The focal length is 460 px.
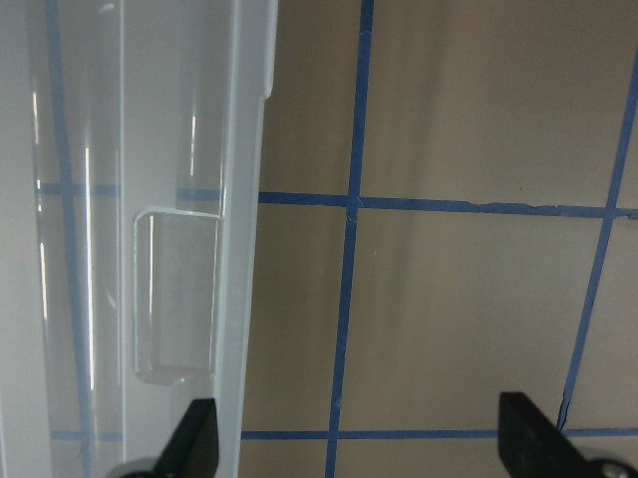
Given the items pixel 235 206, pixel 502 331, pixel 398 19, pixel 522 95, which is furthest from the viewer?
pixel 502 331

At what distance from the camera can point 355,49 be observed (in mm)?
370

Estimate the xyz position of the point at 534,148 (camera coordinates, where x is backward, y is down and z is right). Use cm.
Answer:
(-40.4, -7.6, 18.4)

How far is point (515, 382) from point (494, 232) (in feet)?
0.538

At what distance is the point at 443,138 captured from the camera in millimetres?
395

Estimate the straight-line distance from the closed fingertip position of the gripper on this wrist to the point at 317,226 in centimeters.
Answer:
25.7

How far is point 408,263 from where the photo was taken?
0.423 meters

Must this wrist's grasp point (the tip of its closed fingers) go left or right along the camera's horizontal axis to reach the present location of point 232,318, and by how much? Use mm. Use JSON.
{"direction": "left", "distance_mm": 54}

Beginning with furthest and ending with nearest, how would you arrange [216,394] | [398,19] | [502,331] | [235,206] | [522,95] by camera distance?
[502,331]
[522,95]
[398,19]
[216,394]
[235,206]

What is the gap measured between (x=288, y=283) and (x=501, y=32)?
0.912 feet

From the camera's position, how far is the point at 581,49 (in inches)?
15.12

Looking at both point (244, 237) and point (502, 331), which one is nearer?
point (244, 237)

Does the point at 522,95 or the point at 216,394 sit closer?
the point at 216,394

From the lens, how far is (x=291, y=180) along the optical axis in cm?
39.4

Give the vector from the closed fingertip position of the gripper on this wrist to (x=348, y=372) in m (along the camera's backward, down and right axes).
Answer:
(-0.289, 0.074, 0.012)

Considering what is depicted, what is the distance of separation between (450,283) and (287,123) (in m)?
0.208

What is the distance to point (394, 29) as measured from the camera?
368 millimetres

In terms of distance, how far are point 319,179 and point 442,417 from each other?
277mm

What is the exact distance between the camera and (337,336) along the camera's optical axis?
1.434 ft

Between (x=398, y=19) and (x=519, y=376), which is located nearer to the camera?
(x=398, y=19)

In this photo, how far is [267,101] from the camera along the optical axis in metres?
0.376

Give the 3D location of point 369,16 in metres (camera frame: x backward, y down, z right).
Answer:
(-0.364, -0.174, 0.035)

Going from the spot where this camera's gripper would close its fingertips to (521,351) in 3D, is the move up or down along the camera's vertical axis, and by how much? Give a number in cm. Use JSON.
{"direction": "down", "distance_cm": 5.5}

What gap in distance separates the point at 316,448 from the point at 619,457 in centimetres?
33.7

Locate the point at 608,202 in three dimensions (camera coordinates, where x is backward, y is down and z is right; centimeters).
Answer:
(-42.3, -3.1, 26.1)

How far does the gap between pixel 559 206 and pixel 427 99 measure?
16.0 centimetres

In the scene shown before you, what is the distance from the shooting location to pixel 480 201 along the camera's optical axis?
41.3cm
